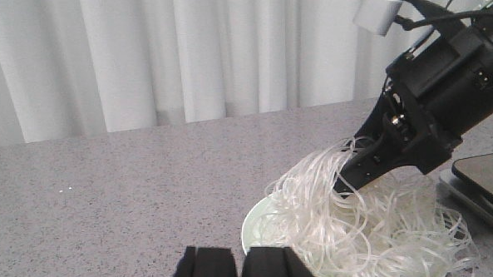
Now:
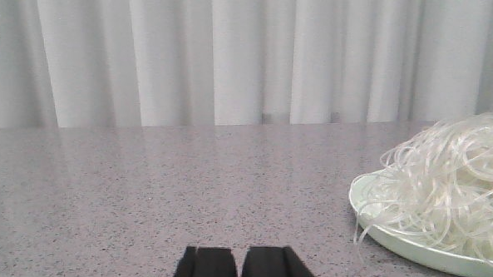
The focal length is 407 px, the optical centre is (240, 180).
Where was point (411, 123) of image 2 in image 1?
[300, 110]
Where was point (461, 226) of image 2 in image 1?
[331, 258]
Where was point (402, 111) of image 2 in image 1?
[290, 96]
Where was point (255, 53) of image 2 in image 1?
[140, 52]
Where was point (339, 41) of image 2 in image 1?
[224, 33]
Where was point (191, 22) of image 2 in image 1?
[64, 22]
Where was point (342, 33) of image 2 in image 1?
[225, 26]
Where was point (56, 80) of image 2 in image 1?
out of view
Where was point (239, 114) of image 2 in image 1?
[133, 115]
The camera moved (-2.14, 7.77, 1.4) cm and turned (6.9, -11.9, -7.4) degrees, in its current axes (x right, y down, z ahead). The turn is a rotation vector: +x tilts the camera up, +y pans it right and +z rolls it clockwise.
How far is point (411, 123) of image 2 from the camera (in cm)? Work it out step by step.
Match in image 1: (300, 110)
Lens distortion: small
With the camera's turn undone = (300, 110) rotated by (-6.9, 11.9, 7.4) degrees = (395, 171)
Shift in y = 171 - 123 = 48 px
Pixels from centre = 171 - 180 = -9 px
Depth = (focal length × move down - pixels from centre × move ahead) / shift = (407 × 7.77 - (-9) × 1.4) / 48 = (3162.39 - (-12.6)) / 48 = 3174.99 / 48 = 66.1 cm
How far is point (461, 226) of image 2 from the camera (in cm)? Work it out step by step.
Match in image 1: (331, 258)
Lens distortion: small
With the camera's turn undone = (331, 258) rotated by (-6.9, 11.9, 7.4) degrees = (415, 336)
Shift in y = 336 - 226 = 110 px
Pixels from centre = 336 - 180 = 156 px
Depth = (focal length × move down - pixels from centre × move ahead) / shift = (407 × 7.77 - 156 × 1.4) / 110 = (3162.39 - 218.4) / 110 = 2943.99 / 110 = 26.8 cm
